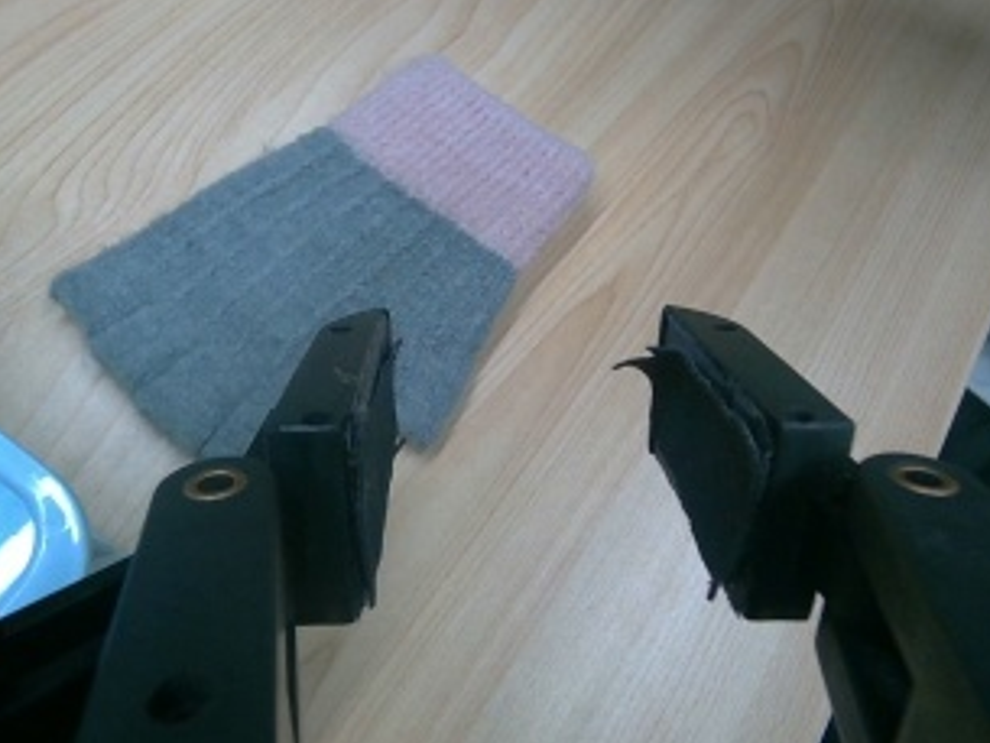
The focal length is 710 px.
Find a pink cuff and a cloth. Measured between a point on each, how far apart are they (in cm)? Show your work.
Pink cuff: pixel (495, 173), depth ≈ 25.3 cm
Cloth: pixel (397, 212), depth ≈ 24.0 cm
Offset across the image ≈ 3.8 cm
Depth offset = 25.3 − 24.0 = 1.3 cm
Total distance = √(offset across the image² + depth offset²) = √(3.8² + 1.3²) = 4.0 cm
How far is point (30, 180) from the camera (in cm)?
22.7
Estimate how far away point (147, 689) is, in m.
0.05
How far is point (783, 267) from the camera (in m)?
0.26
